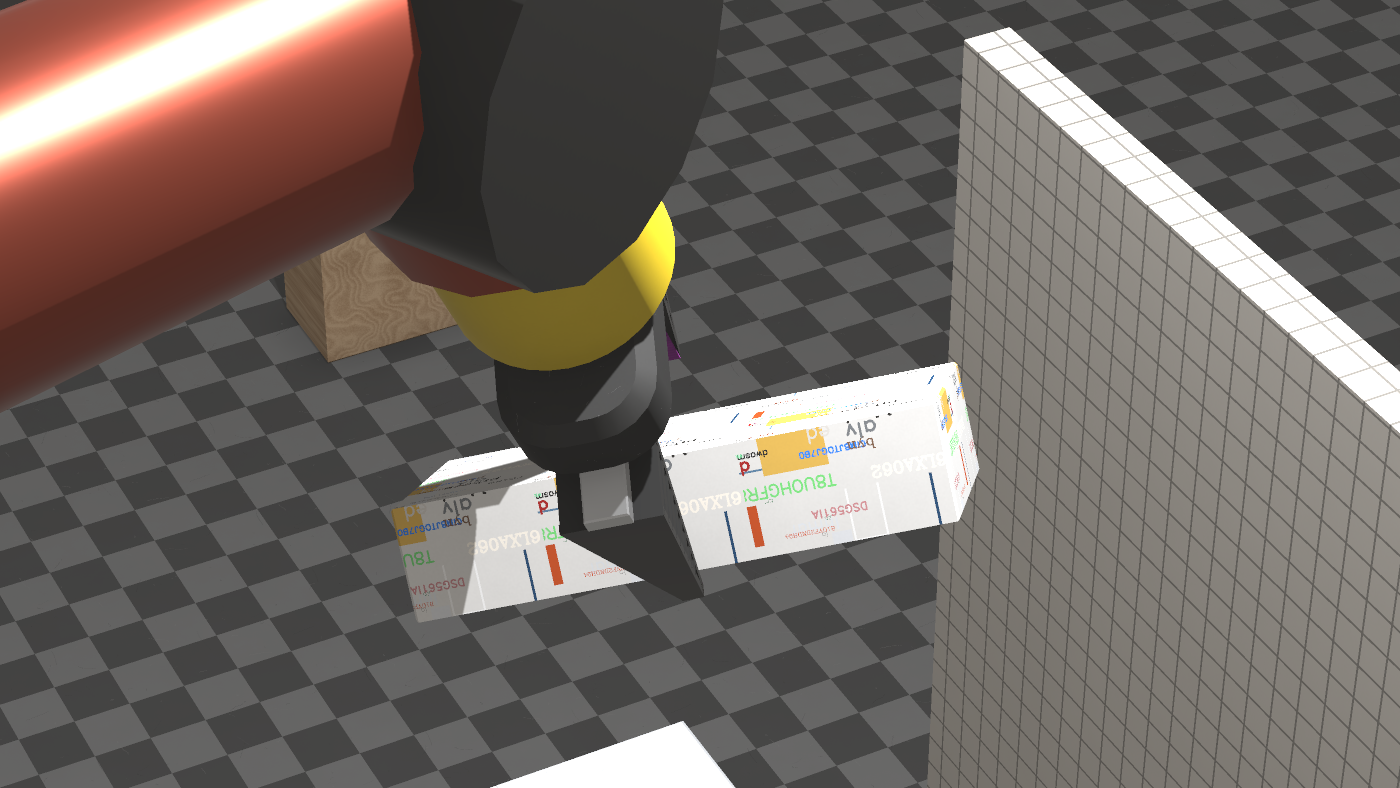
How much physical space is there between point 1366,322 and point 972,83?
1668 mm

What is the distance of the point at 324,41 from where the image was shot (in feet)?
2.82

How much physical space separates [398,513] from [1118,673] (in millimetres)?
411

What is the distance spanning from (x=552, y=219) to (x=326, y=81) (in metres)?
0.08

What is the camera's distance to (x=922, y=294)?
308.3cm

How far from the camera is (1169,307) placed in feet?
4.45

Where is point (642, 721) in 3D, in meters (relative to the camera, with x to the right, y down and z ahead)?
(-0.040, 0.229, 2.666)

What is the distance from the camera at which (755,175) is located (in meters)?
3.22

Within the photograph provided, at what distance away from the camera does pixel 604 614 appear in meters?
2.76

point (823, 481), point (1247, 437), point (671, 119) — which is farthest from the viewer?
point (1247, 437)

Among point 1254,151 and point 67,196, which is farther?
point 1254,151

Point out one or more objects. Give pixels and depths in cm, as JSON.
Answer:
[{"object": "box", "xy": [720, 488], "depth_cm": 113.8}]

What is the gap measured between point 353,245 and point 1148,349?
1633 mm

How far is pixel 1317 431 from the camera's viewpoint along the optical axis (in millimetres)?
1288

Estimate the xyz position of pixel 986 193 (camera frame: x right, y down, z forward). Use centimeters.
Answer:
(10.9, -7.6, 145.7)

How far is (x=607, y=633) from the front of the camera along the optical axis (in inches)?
107.98

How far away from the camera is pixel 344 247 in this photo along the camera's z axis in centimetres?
294.7

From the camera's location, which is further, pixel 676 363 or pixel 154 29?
pixel 676 363
